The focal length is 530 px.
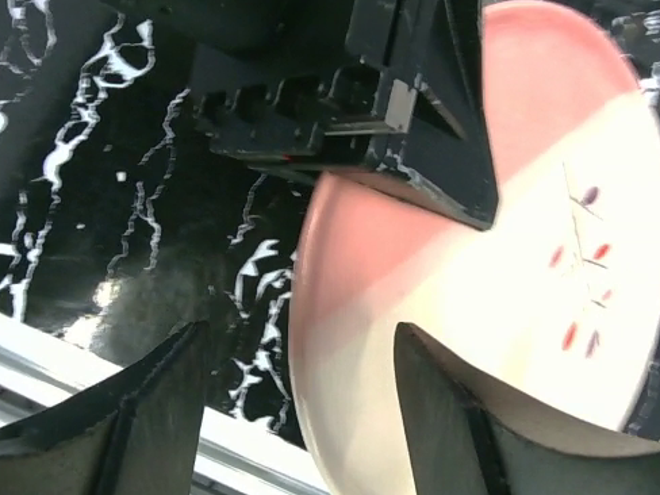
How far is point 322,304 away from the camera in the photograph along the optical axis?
0.151 m

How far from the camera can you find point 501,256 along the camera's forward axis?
205 millimetres

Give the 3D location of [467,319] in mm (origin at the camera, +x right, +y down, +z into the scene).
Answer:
(51, 27, 197)

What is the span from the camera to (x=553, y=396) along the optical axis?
0.749 ft

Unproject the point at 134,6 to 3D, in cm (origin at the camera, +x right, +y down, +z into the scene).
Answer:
(-4.1, -5.1, 11.1)

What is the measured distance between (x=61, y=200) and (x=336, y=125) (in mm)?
181

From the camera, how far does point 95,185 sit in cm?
24.7

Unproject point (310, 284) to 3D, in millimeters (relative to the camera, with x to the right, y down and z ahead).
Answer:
(-6, 10, 147)

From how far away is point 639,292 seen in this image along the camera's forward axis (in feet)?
0.842

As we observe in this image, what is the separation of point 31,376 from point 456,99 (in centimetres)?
21.7

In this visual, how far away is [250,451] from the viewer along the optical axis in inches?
9.63

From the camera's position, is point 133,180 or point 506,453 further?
point 133,180

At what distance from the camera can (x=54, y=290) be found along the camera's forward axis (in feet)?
0.788

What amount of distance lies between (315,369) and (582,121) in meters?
0.152

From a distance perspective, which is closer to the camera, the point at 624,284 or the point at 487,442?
the point at 487,442

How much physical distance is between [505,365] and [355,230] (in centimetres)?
9.6

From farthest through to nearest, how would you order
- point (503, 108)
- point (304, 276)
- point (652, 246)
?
point (652, 246), point (503, 108), point (304, 276)

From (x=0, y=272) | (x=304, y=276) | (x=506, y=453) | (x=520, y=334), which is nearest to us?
(x=506, y=453)

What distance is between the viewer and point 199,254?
0.250m

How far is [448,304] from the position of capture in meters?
0.191

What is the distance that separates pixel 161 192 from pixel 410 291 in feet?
0.446

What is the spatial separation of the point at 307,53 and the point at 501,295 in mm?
131

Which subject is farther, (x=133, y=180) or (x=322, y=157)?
(x=133, y=180)
